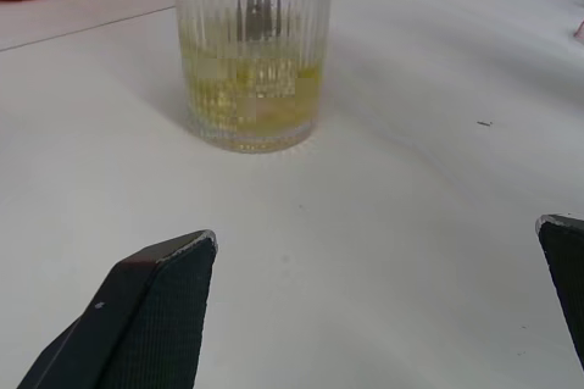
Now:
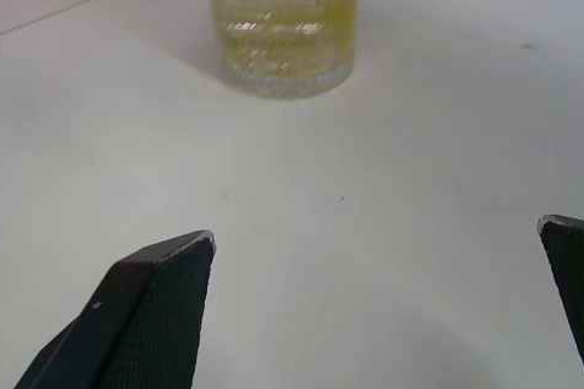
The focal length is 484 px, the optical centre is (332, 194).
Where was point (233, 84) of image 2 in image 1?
[199, 131]
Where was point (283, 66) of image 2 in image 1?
[248, 120]
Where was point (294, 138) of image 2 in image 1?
[252, 190]
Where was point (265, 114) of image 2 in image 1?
[226, 163]
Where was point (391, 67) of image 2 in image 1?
[355, 129]
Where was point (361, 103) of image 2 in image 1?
[321, 161]
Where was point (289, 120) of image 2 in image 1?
[249, 171]
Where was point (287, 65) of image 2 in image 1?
[251, 119]
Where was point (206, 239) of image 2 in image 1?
on the gripper
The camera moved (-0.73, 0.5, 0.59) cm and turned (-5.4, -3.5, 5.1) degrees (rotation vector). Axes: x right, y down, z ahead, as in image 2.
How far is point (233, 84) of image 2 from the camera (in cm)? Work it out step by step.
Same point in image 1: (199, 131)
Lens distortion: small
With the camera's turn undone = (199, 131) rotated by (5.4, 3.5, -5.1) degrees = (221, 96)
Disparity in x = 221 - 233 = -12 px
Pixels from centre = 221 - 332 = -111 px
Depth = (focal length * move right - pixels from centre * move ahead) / disparity = (484 * (-0.73) - (-111) * 0.59) / (-12) = (-353.32 - (-65.49)) / (-12) = -287.83 / (-12) = 24.0 cm
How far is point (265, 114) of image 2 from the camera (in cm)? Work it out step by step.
Same point in image 1: (226, 163)
Lens distortion: small
With the camera's turn undone = (226, 163) rotated by (5.4, 3.5, -5.1) degrees = (251, 126)
Disparity in x = 251 - 265 = -14 px
Pixels from centre = 251 - 332 = -81 px
Depth = (focal length * move right - pixels from centre * move ahead) / disparity = (484 * (-0.73) - (-81) * 0.59) / (-14) = (-353.32 - (-47.79)) / (-14) = -305.53 / (-14) = 21.8 cm
